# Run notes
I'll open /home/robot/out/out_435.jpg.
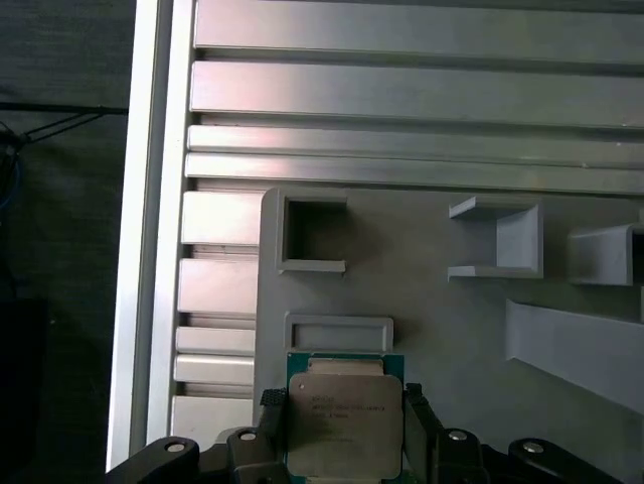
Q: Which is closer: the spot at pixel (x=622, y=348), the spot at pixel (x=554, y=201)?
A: That's the spot at pixel (x=622, y=348).
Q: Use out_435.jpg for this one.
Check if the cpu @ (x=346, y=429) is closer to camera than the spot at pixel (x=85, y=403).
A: Yes
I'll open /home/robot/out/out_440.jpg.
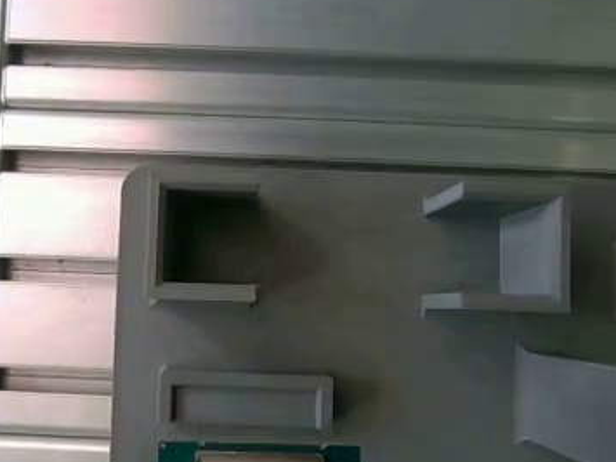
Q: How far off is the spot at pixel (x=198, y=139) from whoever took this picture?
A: That's 25.1 centimeters.
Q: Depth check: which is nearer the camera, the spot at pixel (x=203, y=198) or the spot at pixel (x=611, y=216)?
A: The spot at pixel (x=203, y=198) is in front.
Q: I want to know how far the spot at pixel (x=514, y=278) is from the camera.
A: 24.3 centimeters or so.
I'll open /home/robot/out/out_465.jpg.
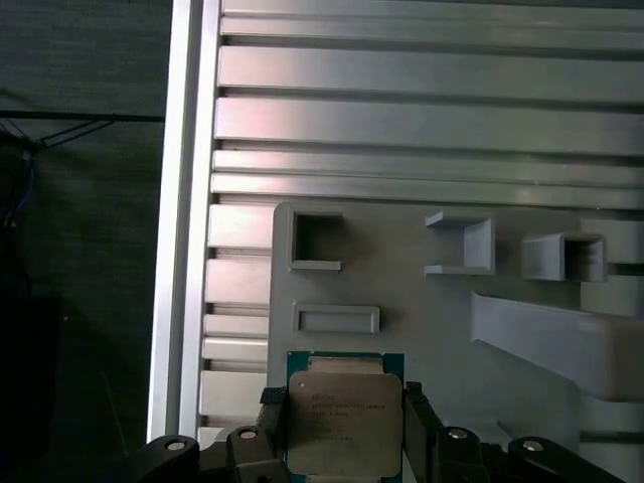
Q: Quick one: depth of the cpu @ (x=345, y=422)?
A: 14.7 centimeters from the camera.
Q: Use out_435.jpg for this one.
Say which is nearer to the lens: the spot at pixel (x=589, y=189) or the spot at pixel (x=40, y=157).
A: Going with the spot at pixel (x=589, y=189).
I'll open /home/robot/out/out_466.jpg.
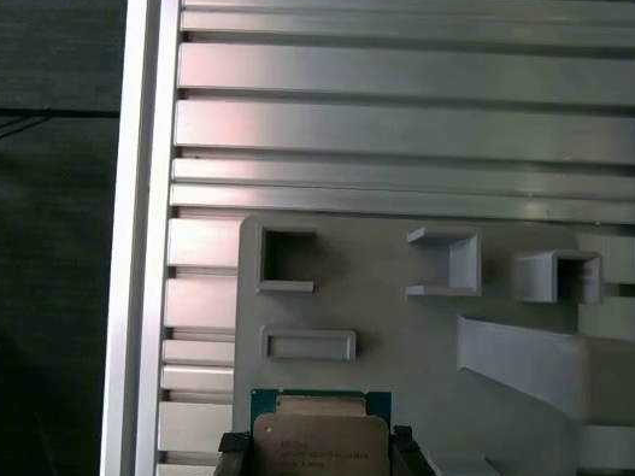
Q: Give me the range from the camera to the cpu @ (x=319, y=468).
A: About 14.3 centimeters.
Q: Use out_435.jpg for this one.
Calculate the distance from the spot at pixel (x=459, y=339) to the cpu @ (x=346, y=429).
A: They're about 10.4 centimeters apart.
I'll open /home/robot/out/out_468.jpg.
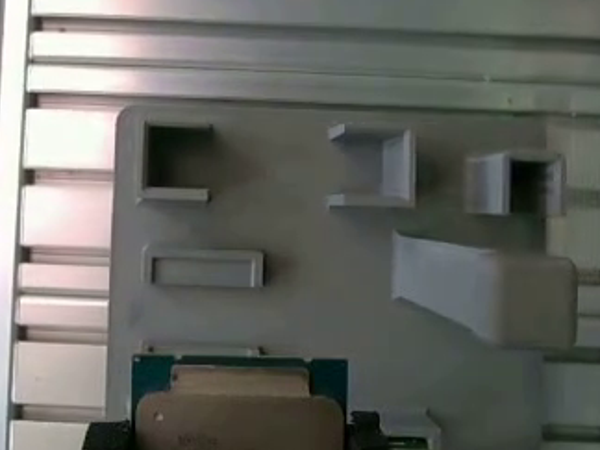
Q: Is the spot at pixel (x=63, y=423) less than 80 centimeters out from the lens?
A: Yes
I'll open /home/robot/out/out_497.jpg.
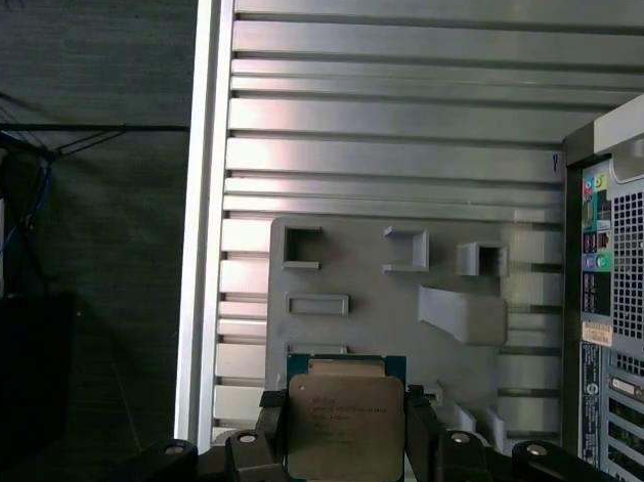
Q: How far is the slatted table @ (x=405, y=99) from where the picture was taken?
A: 40.1 centimeters.
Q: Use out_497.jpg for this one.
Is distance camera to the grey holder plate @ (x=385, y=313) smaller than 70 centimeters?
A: Yes
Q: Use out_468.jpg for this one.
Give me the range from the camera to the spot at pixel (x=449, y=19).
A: Close to 38.9 centimeters.
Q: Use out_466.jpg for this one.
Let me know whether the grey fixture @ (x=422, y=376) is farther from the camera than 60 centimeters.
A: No
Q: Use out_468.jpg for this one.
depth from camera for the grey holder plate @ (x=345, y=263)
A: 37.9 centimeters from the camera.
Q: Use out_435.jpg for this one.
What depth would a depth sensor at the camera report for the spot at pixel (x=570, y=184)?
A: Around 23.5 centimeters.
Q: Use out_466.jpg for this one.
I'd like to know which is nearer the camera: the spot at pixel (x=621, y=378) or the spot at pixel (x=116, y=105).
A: Pretty sure it's the spot at pixel (x=621, y=378).
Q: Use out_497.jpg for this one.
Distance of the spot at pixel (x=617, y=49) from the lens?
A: Close to 40.2 centimeters.
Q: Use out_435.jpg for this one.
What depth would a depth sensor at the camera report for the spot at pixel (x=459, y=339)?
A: The spot at pixel (x=459, y=339) sits about 22.4 centimeters away.
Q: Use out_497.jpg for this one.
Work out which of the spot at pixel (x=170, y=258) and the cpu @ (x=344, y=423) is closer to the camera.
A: The cpu @ (x=344, y=423) sits closer.
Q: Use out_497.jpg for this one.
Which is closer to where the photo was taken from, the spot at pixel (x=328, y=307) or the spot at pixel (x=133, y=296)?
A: The spot at pixel (x=328, y=307), it seems.
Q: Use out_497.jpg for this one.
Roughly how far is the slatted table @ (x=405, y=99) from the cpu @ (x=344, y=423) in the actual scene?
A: Around 33.5 centimeters.
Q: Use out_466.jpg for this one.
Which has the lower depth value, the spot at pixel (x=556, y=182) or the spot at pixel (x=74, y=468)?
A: It's the spot at pixel (x=556, y=182).
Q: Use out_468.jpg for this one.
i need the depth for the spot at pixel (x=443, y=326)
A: The depth is 38.7 centimeters.
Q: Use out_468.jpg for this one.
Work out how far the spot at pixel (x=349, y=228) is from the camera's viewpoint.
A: Roughly 37.8 centimeters.
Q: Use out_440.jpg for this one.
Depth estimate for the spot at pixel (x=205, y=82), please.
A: It's about 25.5 centimeters away.
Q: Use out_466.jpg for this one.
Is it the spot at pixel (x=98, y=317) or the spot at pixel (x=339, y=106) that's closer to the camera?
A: Going with the spot at pixel (x=339, y=106).
